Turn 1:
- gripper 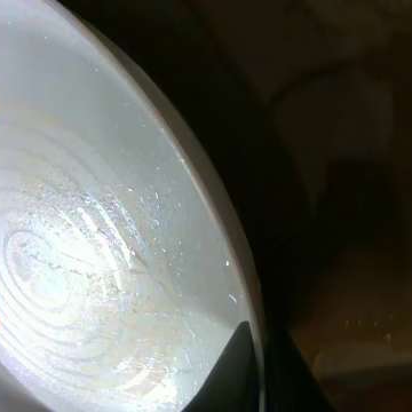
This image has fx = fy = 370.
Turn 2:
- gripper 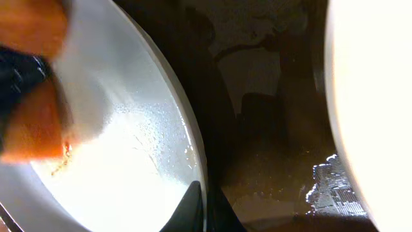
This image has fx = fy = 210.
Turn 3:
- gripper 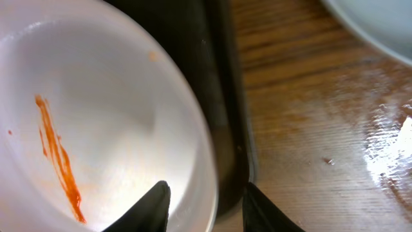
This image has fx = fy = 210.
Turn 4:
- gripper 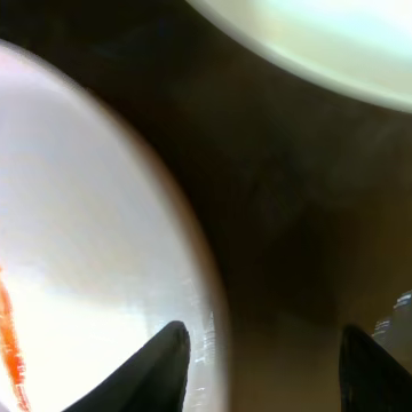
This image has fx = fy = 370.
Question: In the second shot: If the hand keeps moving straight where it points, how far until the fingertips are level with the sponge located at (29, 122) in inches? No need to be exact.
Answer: That'd be 1 inch.

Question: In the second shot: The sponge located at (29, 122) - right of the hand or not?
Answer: No.

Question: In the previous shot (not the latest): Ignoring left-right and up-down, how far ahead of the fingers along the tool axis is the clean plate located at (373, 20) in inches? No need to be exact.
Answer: The clean plate located at (373, 20): 1 inch.

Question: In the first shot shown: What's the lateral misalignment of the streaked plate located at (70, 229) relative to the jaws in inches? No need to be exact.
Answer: My estimate is 2 inches left.

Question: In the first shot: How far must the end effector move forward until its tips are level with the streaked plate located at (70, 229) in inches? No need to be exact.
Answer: 1 inch more.

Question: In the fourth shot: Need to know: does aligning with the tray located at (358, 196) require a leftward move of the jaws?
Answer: No.

